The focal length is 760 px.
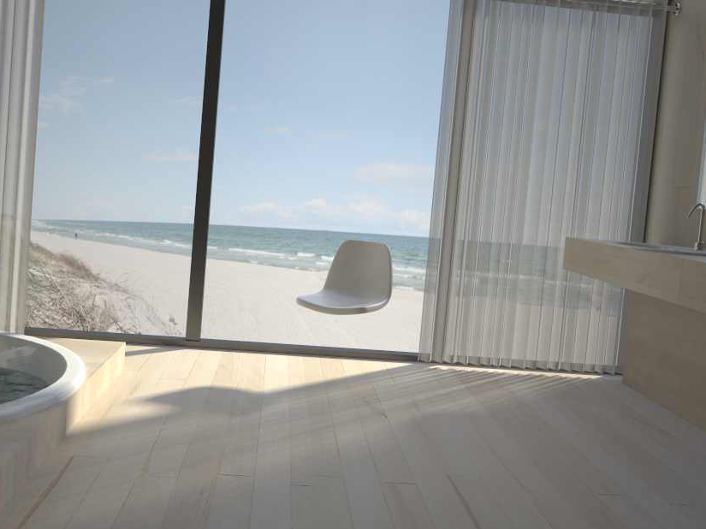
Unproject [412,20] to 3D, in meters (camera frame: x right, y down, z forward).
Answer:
(1.12, -4.56, 14.01)

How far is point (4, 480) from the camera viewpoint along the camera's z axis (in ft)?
6.76

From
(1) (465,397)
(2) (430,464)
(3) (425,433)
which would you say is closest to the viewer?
(2) (430,464)

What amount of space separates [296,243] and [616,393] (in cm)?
1081

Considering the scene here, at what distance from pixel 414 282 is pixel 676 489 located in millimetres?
11816

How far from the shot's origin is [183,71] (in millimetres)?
13729

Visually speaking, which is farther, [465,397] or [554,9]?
[554,9]

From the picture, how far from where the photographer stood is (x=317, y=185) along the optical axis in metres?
14.3

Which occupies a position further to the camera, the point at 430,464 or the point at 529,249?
the point at 529,249

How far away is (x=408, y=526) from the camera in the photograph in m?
2.17

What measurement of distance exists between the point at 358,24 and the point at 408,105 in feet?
5.89

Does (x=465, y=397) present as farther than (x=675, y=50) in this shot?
No

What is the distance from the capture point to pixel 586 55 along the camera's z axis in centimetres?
406

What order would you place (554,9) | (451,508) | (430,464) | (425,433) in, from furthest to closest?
(554,9), (425,433), (430,464), (451,508)

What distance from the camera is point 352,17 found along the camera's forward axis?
14034 mm

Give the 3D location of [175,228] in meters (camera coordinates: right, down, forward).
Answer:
(-3.31, -0.68, 14.02)

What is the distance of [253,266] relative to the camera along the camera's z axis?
14400 millimetres

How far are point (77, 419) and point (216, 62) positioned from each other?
81.4 inches

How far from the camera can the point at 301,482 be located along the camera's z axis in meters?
2.42

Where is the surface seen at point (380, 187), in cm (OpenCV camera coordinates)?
(52, -146, 1433)

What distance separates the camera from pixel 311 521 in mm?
2145

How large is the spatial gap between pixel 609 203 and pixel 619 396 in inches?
41.0

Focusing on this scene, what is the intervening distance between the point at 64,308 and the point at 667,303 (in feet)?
38.8
